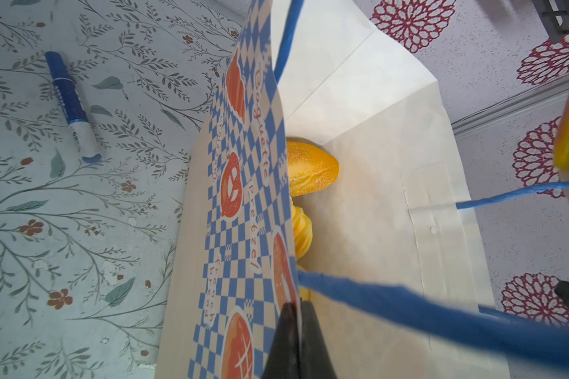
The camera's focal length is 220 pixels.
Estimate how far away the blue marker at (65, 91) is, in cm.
24.6
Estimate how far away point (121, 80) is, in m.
0.307
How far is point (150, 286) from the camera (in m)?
0.276
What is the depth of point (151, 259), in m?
0.283
